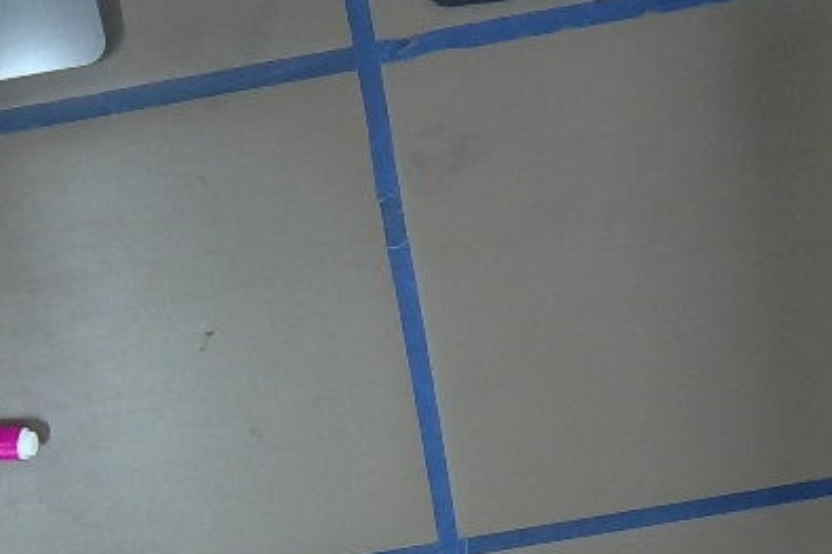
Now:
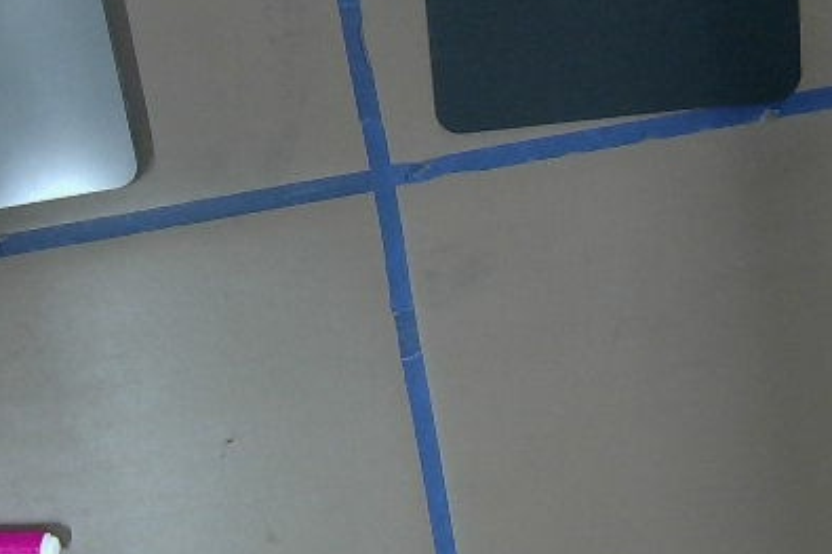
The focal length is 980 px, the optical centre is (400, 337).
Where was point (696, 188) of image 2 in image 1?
[696, 66]
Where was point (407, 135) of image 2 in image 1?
[392, 9]
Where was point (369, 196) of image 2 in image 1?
[352, 75]
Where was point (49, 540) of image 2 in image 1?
[27, 435]
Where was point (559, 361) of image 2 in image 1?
[550, 250]
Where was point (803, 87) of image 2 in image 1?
out of view
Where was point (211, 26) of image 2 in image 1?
out of view
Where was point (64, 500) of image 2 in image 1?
[41, 394]
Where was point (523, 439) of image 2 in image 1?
[512, 331]
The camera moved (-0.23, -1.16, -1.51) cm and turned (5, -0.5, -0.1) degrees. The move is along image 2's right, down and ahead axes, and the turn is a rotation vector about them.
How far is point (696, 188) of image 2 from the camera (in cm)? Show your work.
Same point in image 1: (696, 66)
Lens distortion: small
Without the rotation = (696, 66) rotated by (-5, 0.5, 0.1) degrees = (700, 156)
Parallax in y = 156 - 188 = -32 px
Pixels from centre = 156 - 337 = -181 px
Depth = (focal length * move down - pixels from centre * move ahead) / parallax = (980 * (-1.16) - (-181) * (-1.51)) / (-32) = (-1136.8 - 273.31) / (-32) = -1410.11 / (-32) = 44.1 cm
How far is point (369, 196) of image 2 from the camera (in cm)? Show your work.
Same point in image 1: (352, 75)
Lens distortion: small
Without the rotation = (352, 75) rotated by (-5, 0.5, 0.1) degrees = (362, 165)
Parallax in y = 165 - 196 = -31 px
Pixels from centre = 165 - 337 = -172 px
Depth = (focal length * move down - pixels from centre * move ahead) / parallax = (980 * (-1.16) - (-172) * (-1.51)) / (-31) = (-1136.8 - 259.72) / (-31) = -1396.52 / (-31) = 45.0 cm
